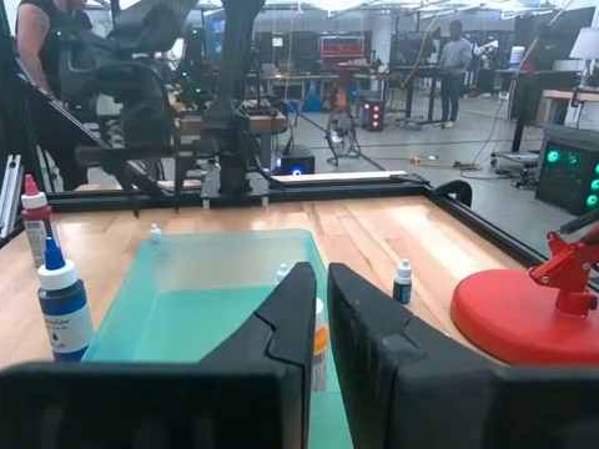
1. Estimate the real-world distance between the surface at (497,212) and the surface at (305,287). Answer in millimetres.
3561
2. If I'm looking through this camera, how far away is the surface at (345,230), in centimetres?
64.4
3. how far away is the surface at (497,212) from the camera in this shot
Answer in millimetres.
3283
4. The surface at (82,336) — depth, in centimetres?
28.9
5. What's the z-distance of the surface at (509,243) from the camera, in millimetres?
569
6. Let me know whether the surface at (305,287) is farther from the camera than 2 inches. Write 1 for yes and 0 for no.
1
